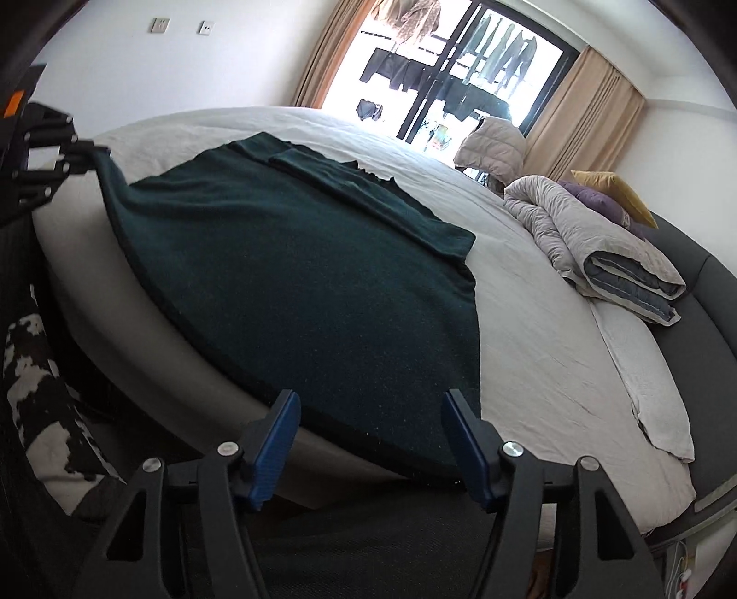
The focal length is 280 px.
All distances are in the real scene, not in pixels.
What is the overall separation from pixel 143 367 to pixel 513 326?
1.410 feet

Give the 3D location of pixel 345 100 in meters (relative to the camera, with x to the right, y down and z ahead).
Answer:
(-0.316, -2.781, 2.803)

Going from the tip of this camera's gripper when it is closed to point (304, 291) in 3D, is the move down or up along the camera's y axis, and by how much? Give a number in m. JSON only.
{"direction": "up", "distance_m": 0.060}

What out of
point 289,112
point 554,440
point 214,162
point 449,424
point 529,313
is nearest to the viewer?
point 449,424

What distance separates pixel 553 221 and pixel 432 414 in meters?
1.136

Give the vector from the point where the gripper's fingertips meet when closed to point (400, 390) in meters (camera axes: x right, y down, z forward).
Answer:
(0.022, 0.017, 0.075)

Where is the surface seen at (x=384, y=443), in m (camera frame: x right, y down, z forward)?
(0.009, 0.081, 0.171)

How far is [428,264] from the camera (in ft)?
1.201

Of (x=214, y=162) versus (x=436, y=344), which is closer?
(x=436, y=344)

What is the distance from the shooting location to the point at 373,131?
1.263 metres

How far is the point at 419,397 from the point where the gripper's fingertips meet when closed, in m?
0.090

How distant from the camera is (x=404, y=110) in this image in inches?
112.39

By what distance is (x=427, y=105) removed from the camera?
198.3cm

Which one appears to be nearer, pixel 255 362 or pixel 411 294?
pixel 255 362

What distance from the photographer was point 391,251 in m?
0.346

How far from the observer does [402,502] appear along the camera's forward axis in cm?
15.2

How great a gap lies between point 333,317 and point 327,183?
10.76 inches

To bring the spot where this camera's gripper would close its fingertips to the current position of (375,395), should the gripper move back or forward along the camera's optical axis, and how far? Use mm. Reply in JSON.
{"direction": "forward", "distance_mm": 64}

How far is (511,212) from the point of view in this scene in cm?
124.6

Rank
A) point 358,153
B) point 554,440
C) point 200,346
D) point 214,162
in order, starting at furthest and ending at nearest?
point 358,153
point 214,162
point 554,440
point 200,346

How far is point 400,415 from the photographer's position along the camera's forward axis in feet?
0.623

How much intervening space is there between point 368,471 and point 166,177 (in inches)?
16.07

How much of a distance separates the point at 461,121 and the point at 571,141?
1577mm

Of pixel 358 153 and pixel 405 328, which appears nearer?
pixel 405 328

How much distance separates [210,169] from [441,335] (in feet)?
1.244

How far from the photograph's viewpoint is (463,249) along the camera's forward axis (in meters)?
0.448

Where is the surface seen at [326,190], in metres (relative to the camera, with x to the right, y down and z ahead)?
(-0.066, -0.194, 0.395)
